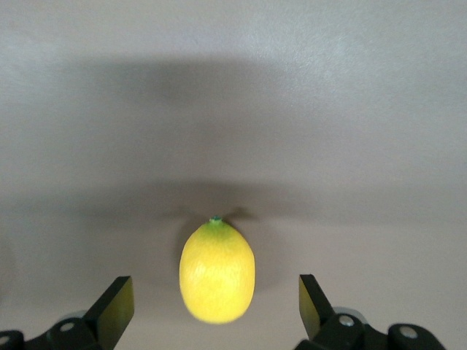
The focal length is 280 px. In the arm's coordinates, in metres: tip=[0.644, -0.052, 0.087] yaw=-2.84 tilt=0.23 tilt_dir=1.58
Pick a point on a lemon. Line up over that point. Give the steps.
Lemon: pixel (216, 276)
Going straight down, the gripper lands at: (228, 212)
Gap right in the picture: about -0.005 m
Gap up in the picture: about -0.029 m
Picture right, in the arm's axes = (cos(yaw), sin(yaw)) = (cos(-2.84), sin(-2.84)) = (-0.955, -0.297)
Picture up, in the arm's axes = (-sin(yaw), cos(yaw)) = (0.297, -0.955)
Move = gap right * picture right + gap up * picture up = -0.005 * (-0.955, -0.297) + (-0.029) * (0.297, -0.955) = (-0.004, 0.029) m
Goal = tip + move = (0.644, -0.052) + (-0.004, 0.029) = (0.640, -0.023) m
Distance to move = sqrt((-0.004)^2 + 0.029^2) = 0.029 m
Lined up already (within 0.02 m)? 0.029 >= 0.02, so no
